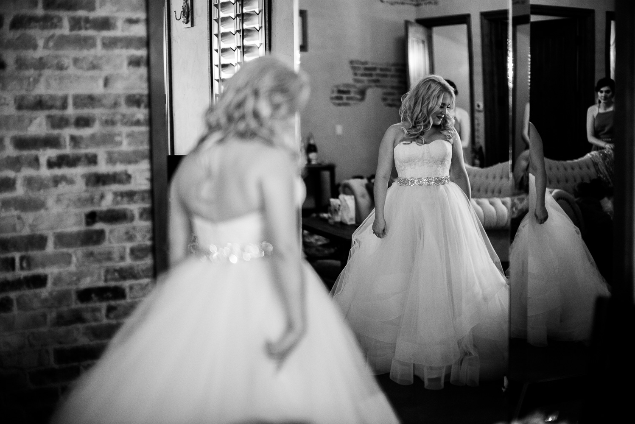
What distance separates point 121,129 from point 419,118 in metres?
1.93

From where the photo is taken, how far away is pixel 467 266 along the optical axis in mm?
3330

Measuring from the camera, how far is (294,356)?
1.62m

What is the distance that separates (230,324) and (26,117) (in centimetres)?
111

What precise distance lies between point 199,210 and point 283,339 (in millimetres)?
431

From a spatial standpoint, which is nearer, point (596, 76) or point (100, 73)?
point (100, 73)

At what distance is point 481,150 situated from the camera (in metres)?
5.13

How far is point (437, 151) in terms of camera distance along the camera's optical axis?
354 centimetres

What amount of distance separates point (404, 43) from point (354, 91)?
3.42 ft

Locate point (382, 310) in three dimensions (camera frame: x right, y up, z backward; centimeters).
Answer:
(37, -55, -334)

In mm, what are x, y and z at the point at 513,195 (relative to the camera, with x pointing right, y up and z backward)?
(871, 73, -2660)

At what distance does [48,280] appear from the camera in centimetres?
215

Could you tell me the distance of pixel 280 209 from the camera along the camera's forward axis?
1542 millimetres

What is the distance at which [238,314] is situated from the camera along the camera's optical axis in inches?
64.1

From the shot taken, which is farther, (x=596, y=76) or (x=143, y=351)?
(x=596, y=76)

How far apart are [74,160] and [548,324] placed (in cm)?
218

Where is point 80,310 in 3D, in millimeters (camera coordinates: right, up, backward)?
(-868, -362, -2189)

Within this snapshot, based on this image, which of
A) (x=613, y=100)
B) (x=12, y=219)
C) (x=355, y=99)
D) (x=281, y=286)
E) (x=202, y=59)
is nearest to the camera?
(x=281, y=286)

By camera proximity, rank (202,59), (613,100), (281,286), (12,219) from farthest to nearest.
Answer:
(202,59)
(613,100)
(12,219)
(281,286)

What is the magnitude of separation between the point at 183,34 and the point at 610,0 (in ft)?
6.33

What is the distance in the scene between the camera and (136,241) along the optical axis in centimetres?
223

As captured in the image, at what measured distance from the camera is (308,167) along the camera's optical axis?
805 cm

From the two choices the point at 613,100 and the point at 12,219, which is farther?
the point at 613,100
